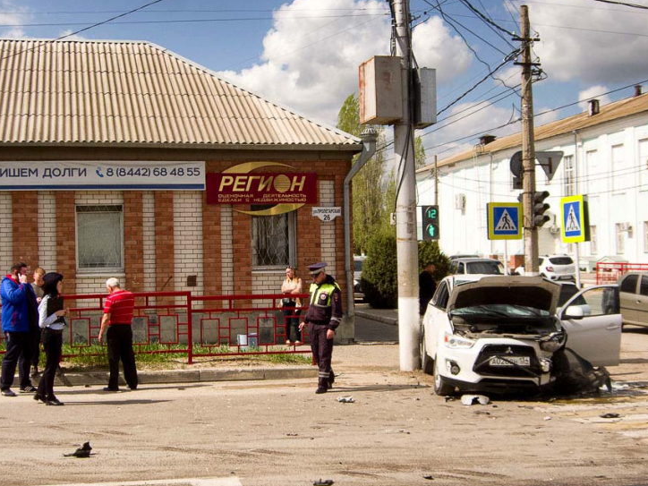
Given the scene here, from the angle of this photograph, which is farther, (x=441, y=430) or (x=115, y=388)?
(x=115, y=388)

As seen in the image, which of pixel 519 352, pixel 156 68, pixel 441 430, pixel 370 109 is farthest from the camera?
pixel 156 68

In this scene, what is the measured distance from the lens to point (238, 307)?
16766 mm

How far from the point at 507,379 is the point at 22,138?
1101cm

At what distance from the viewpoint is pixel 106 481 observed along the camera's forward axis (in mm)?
6071

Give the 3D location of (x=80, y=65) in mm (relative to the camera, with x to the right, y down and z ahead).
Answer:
(-5885, -4275, 19584)

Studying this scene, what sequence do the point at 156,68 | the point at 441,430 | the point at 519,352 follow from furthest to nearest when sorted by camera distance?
the point at 156,68, the point at 519,352, the point at 441,430

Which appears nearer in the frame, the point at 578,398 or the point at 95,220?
the point at 578,398

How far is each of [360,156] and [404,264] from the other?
5.13 m

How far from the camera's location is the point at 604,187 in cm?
4480

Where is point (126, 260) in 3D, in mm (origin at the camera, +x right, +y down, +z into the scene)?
(-4115, 355, 16872)

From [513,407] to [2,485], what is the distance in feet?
20.3

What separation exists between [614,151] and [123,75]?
32014mm

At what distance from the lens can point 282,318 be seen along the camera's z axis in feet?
48.1

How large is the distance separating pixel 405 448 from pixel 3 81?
14.8m

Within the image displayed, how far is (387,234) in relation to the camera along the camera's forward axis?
2884cm

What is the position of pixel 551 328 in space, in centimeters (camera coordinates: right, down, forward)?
(306, 114, 1091)

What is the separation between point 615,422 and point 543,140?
43171 mm

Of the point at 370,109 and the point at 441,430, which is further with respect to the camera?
the point at 370,109

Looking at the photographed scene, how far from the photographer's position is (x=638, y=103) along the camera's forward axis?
4457 centimetres

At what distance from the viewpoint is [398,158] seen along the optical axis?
43.8 feet

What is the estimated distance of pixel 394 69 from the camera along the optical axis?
13209 millimetres

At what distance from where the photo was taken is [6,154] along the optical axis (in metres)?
16.4
